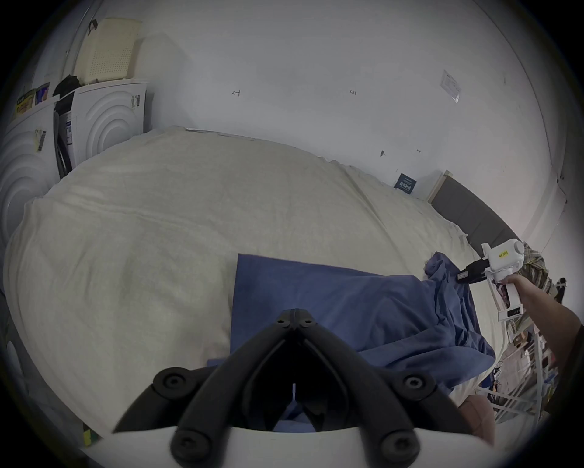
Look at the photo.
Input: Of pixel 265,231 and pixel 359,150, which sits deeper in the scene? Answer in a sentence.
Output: Between pixel 359,150 and pixel 265,231, the one that lies farther from the camera is pixel 359,150.
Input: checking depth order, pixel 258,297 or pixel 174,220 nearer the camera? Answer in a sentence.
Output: When pixel 258,297 and pixel 174,220 are compared by distance to the camera, the closer is pixel 258,297.
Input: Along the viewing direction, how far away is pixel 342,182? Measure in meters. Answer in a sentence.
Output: The distance between the lens and pixel 342,182 is 0.658 m.
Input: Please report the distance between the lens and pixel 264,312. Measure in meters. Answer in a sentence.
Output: By my estimate, pixel 264,312 is 0.195 m from the camera.
